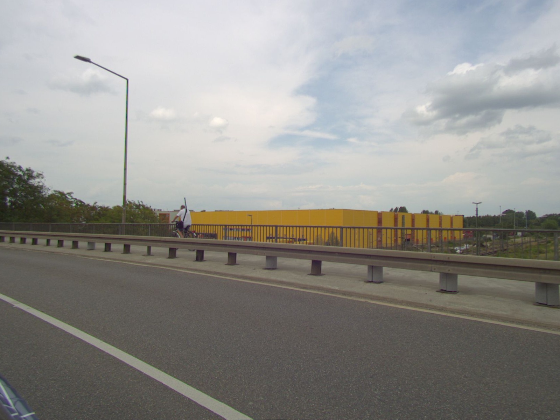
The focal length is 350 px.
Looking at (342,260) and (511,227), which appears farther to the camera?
(342,260)

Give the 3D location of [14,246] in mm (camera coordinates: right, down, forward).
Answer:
(-11470, 1513, 14973)

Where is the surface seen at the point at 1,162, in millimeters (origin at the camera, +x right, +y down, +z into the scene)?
(-30146, -4929, 37489)

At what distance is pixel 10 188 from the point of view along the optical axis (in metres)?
38.7

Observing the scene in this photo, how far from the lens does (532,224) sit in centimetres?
736

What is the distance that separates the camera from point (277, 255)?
9.86 m

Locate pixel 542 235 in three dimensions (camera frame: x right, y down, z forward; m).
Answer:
(5.39, 0.51, 7.23)

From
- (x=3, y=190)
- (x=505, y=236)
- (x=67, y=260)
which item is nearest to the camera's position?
(x=505, y=236)

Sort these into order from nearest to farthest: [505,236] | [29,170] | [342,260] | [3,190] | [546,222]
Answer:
[546,222] → [505,236] → [342,260] → [3,190] → [29,170]

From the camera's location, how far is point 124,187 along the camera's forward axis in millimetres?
17971

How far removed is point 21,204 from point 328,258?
148 feet

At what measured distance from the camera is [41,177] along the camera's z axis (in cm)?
4189

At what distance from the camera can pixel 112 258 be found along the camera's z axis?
1022cm

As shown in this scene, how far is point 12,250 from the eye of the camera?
13.1m

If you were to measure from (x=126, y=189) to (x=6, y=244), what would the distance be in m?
5.64

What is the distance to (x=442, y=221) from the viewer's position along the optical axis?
8.48 metres

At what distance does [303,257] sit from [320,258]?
44cm

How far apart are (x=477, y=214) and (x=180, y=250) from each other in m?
44.7

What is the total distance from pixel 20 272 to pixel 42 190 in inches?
1524

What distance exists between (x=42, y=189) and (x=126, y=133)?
29.5 m

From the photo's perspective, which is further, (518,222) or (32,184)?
(32,184)

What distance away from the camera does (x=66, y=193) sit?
54.3 meters

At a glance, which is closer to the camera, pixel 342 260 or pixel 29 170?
pixel 342 260
